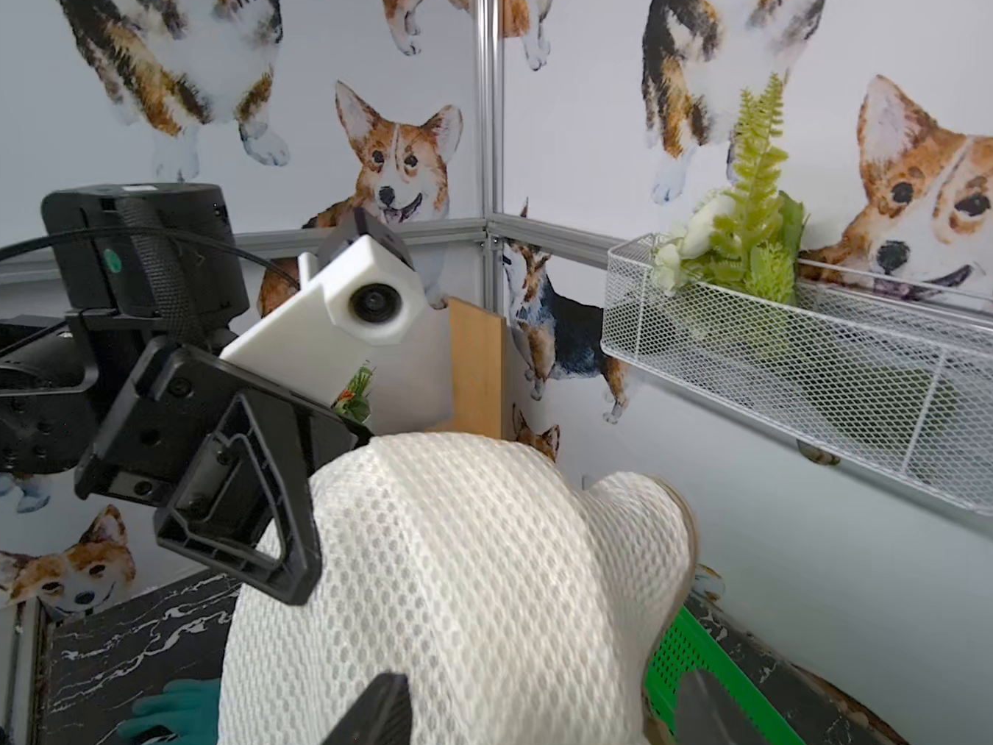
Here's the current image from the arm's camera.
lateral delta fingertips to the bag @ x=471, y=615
2.2cm left, approximately.
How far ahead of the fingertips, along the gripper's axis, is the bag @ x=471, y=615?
I'd say 3.7cm.
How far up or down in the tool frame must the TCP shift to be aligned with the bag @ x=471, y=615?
Shift 2.1cm down.
